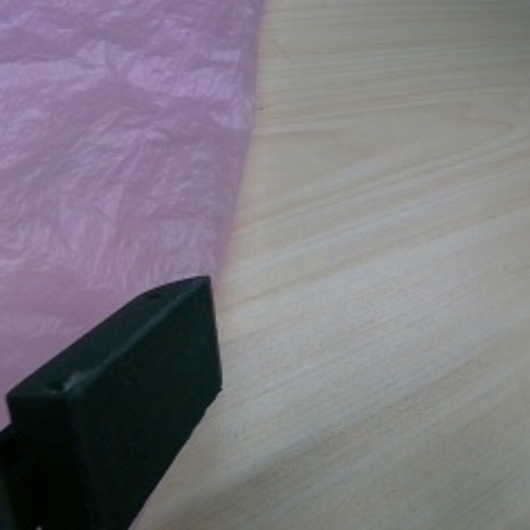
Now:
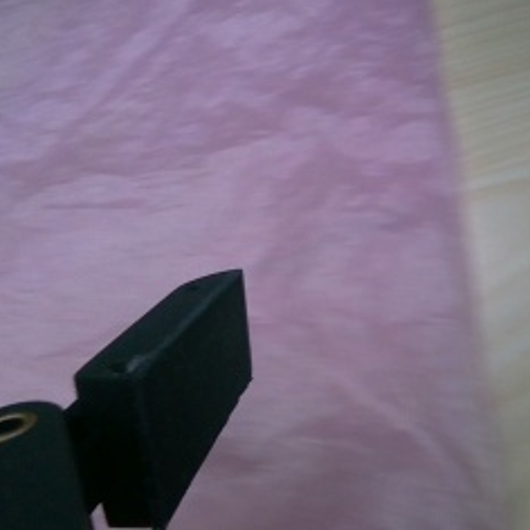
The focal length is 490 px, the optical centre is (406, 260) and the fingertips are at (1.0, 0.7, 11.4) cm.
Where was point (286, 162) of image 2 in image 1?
[66, 83]
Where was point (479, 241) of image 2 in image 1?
[258, 174]
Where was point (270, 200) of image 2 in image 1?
[39, 115]
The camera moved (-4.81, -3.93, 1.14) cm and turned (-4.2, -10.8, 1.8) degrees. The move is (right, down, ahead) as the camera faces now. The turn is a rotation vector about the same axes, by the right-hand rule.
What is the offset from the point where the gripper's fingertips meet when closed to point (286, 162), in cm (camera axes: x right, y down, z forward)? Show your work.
Same point in image 1: (66, 83)
Lens distortion: small
With the camera's turn undone = (66, 83) rotated by (4.2, 10.8, -1.8) degrees = (176, 71)
Shift in x = 176 - 286 = -110 px
Pixels from centre = 176 - 406 = -230 px
Depth = (focal length * move right - pixels from centre * move ahead) / shift = (490 * (-4.81) - (-230) * 1.14) / (-110) = (-2356.9 - (-262.2)) / (-110) = -2094.7 / (-110) = 19.0 cm
Right of the camera = (x - centre x) * depth / focal length = (286 - 406) * 19.0 / 490 = -4.7 cm
Down from the camera = (y - centre y) * depth / focal length = (162 - 260) * 19.0 / 490 = -3.8 cm
Offset = (right, down, depth) - fingertips = (-4.7, -3.8, 19.0) - (1.0, 0.7, 11.4) = (-5.7, -4.5, 7.6) cm
Would closing now pinch that exact spot? no
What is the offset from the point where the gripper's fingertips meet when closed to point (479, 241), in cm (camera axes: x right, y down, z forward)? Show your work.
Same point in image 1: (258, 174)
Lens distortion: small
With the camera's turn undone = (258, 174) rotated by (4.2, 10.8, -1.8) degrees = (350, 144)
Shift in x = 350 - 479 = -129 px
Pixels from centre = 350 - 406 = -56 px
Depth = (focal length * move right - pixels from centre * move ahead) / shift = (490 * (-4.81) - (-56) * 1.14) / (-129) = (-2356.9 - (-63.84)) / (-129) = -2293.06 / (-129) = 17.8 cm
Right of the camera = (x - centre x) * depth / focal length = (479 - 406) * 17.8 / 490 = 2.7 cm
Down from the camera = (y - centre y) * depth / focal length = (241 - 260) * 17.8 / 490 = -0.7 cm
Offset = (right, down, depth) - fingertips = (2.7, -0.7, 17.8) - (1.0, 0.7, 11.4) = (1.7, -1.4, 6.4) cm
Would closing now pinch that exact spot? no
